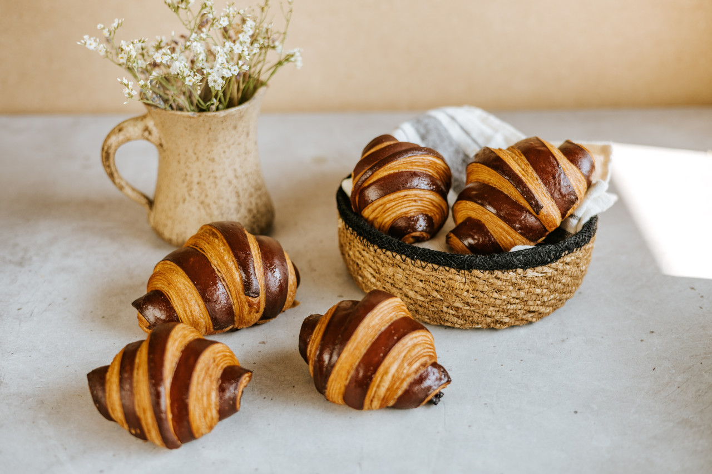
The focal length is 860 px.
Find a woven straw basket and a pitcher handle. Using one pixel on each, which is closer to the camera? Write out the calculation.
Woven straw basket: at (466, 275), depth ≈ 66.2 cm
Pitcher handle: at (122, 138), depth ≈ 77.0 cm
Comparison: 66.2 < 77.0
Closer: woven straw basket
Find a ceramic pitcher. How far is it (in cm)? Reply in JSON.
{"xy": [198, 169], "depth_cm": 76.6}
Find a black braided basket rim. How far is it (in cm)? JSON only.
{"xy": [458, 258], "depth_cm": 65.7}
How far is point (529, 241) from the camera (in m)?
0.68
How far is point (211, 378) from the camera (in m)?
0.59
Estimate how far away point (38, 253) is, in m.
0.80
